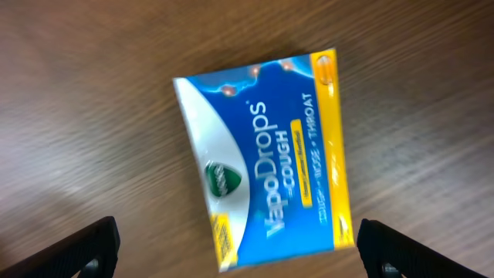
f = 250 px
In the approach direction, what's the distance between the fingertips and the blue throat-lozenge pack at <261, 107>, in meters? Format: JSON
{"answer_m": 0.050}

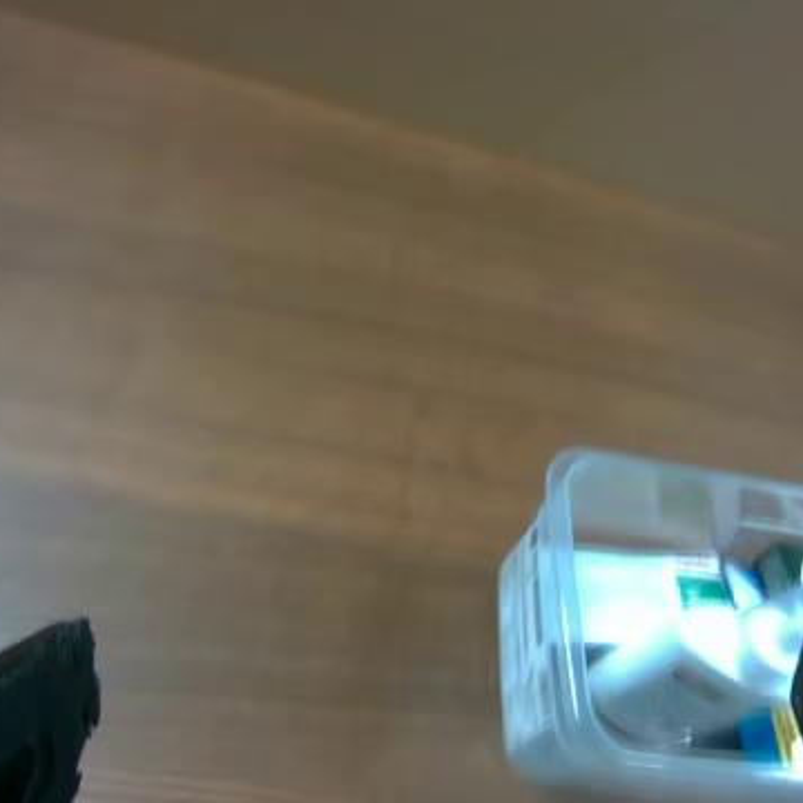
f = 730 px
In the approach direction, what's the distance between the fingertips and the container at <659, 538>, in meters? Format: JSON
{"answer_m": 0.238}

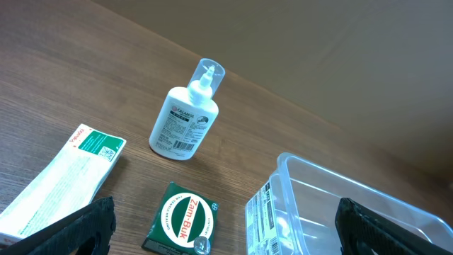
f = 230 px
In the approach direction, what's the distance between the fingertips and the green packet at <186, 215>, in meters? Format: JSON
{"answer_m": 0.100}

